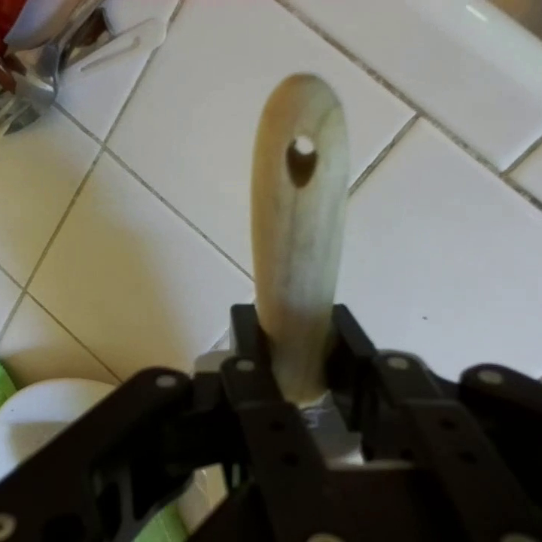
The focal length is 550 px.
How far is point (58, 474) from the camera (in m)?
0.092
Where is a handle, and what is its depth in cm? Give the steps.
Position in the image: (300, 160)
Opposite edges: (252, 235), (340, 241)
Apparent size = √((340 - 252)² + (241 - 235)²) = 88 px
Real size ≈ 2.4 cm
Distance = focal length · real size / apparent size = 550 · 2.4 / 88 = 15.0 cm
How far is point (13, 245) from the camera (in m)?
0.343
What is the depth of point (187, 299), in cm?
29.7
